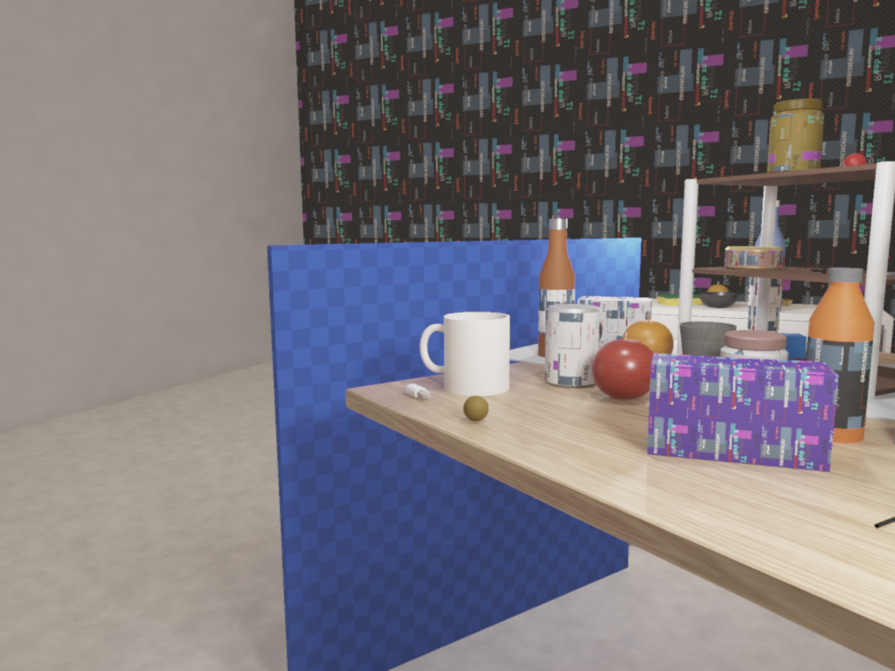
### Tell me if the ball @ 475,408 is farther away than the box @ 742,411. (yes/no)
Yes.

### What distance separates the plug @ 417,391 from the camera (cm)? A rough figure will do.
87

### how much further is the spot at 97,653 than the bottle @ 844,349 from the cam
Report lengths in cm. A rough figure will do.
72

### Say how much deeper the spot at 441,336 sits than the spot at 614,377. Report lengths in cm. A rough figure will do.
48

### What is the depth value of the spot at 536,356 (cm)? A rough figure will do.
115

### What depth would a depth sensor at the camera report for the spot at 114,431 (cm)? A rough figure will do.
294

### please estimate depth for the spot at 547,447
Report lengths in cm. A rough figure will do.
68

